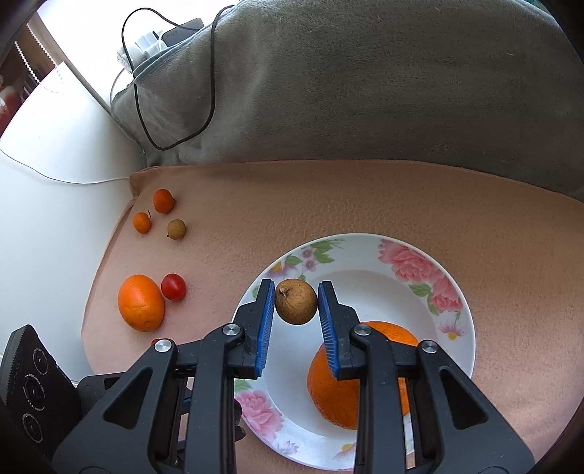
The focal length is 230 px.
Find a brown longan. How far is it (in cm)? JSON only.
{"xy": [296, 301], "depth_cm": 12.0}
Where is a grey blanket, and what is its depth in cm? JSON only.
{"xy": [365, 84], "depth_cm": 13.2}
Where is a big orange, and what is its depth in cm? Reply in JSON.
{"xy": [328, 386], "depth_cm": 10.0}
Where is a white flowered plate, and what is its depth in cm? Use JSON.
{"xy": [449, 291], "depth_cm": 11.9}
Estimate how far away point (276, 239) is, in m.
0.226
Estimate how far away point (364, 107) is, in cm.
15.0
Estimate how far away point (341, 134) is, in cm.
18.3
